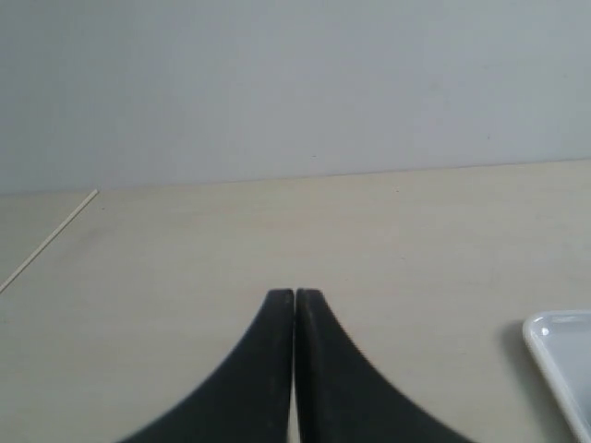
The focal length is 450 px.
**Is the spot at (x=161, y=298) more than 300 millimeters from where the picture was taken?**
yes

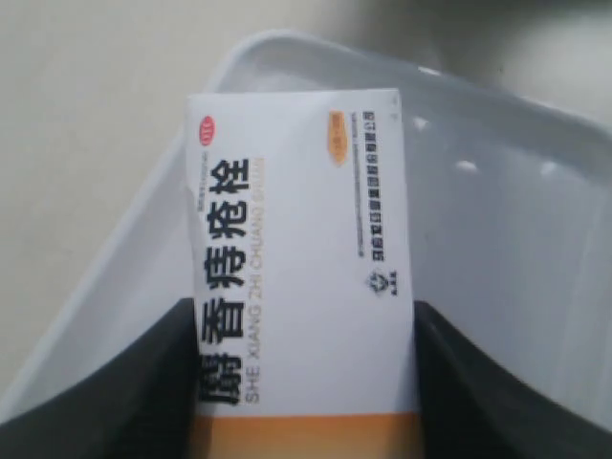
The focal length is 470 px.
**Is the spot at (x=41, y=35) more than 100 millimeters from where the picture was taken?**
yes

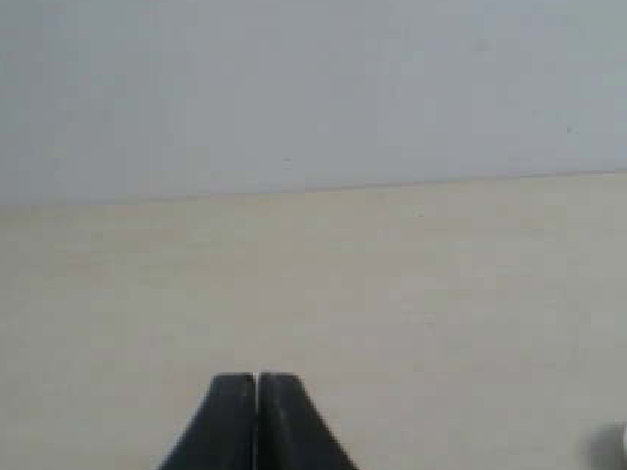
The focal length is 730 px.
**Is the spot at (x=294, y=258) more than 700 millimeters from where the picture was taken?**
no

